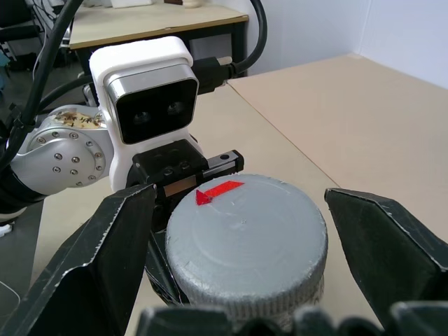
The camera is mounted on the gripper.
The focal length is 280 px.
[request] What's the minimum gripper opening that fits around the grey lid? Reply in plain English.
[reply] From the image, the width of the grey lid is estimated at 4.8cm.
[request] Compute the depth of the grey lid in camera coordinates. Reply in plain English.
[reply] Relative to the camera, the grey lid sits at a depth of 7.7cm.
